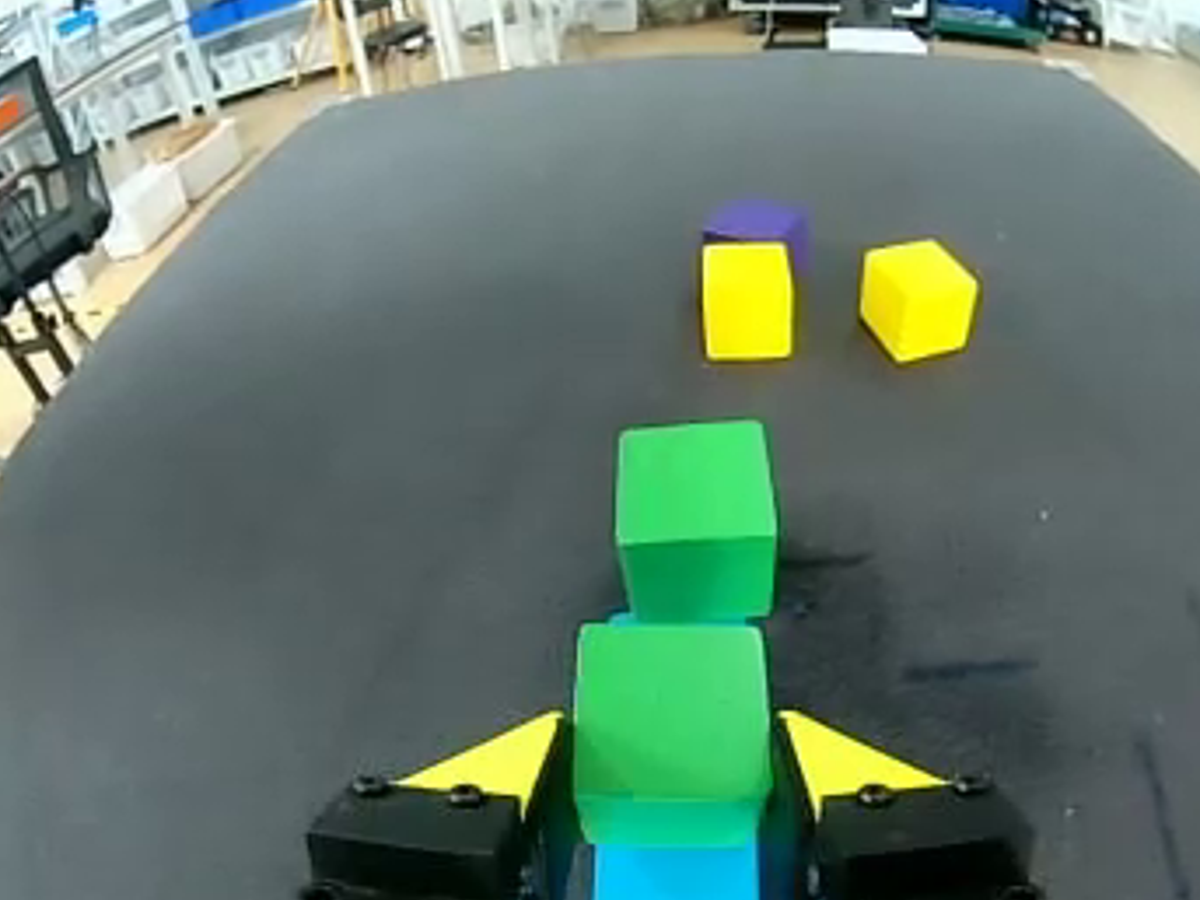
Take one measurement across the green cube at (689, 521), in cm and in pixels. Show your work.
True span ≈ 2.9 cm
Edge pixels: (617, 521), (774, 521)
Span in pixels = 774 − 617 = 157 px
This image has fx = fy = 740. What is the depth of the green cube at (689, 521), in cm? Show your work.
Distance = focal length × true span ÷ span in pixels = 740 × 2.9 ÷ 157 = 13.7 cm
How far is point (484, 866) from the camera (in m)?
0.063
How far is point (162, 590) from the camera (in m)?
0.200
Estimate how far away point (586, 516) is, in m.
0.215
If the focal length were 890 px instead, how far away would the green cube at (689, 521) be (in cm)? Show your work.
Distance = focal length × true span ÷ span in pixels = 890 × 2.9 ÷ 157 = 16.4 cm
